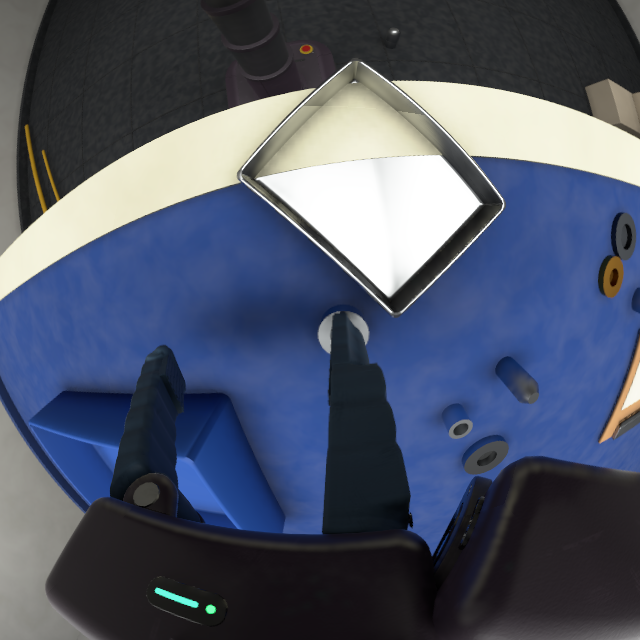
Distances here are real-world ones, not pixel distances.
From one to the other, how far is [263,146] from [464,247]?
160mm

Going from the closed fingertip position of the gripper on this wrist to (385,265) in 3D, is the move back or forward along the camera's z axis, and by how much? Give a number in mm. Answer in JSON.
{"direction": "forward", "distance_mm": 22}

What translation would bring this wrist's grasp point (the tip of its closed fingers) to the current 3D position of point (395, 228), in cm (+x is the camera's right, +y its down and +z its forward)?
(5.0, -8.5, 1.0)

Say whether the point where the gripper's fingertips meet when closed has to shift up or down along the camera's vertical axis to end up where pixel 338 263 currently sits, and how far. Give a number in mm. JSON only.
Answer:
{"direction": "up", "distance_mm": 51}

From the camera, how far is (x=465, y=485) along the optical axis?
0.321 meters

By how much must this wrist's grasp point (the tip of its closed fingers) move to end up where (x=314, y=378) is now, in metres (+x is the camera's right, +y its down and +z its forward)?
(-0.016, 0.045, 0.069)

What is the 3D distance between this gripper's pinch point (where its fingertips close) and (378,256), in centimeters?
7.6

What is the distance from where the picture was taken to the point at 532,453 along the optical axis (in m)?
0.297

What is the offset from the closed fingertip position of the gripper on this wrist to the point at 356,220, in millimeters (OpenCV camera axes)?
(18, -90, 11)

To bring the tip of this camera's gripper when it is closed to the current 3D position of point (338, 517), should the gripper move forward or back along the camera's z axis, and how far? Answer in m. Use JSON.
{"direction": "back", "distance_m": 0.141}

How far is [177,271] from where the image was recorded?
23.1cm

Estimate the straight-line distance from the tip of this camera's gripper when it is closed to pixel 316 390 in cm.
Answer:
9.5

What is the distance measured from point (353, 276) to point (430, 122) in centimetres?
13.0

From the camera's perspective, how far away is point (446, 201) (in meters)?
0.192

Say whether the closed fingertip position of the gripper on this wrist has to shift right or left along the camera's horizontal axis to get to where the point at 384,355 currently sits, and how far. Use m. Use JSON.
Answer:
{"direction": "right", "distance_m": 0.050}

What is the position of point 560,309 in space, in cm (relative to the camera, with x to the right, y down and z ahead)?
(26.5, -1.2, 21.8)

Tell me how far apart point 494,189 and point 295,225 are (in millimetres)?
151

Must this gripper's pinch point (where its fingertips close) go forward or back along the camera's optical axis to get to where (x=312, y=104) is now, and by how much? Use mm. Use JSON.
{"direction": "back", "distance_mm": 38}

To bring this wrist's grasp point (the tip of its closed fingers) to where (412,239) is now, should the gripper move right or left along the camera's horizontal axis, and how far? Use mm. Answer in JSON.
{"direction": "right", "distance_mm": 64}

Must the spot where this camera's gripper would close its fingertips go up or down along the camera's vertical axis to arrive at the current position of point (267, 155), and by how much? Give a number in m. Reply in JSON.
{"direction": "up", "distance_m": 0.136}
